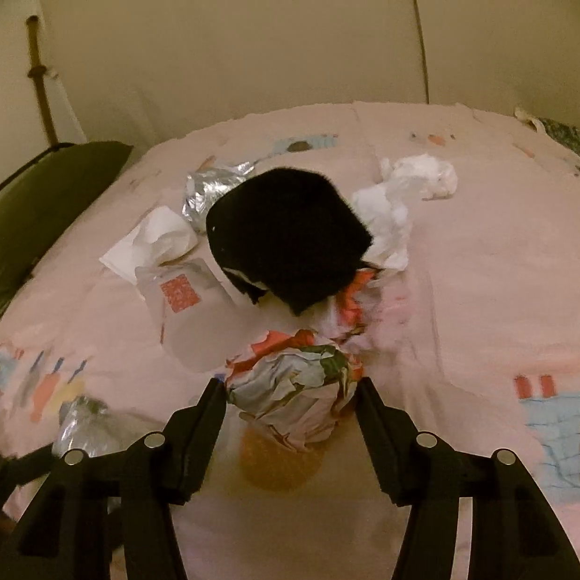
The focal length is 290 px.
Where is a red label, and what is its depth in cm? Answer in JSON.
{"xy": [179, 291], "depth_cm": 14.7}
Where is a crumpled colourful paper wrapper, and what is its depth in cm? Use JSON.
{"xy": [297, 380], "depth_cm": 10.3}
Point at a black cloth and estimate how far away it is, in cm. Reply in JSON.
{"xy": [292, 244], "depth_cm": 12.6}
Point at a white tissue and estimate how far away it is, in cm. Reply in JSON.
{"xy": [151, 239], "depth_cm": 24.0}
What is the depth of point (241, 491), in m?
0.128
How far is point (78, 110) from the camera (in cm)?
67.4
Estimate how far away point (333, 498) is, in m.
0.117
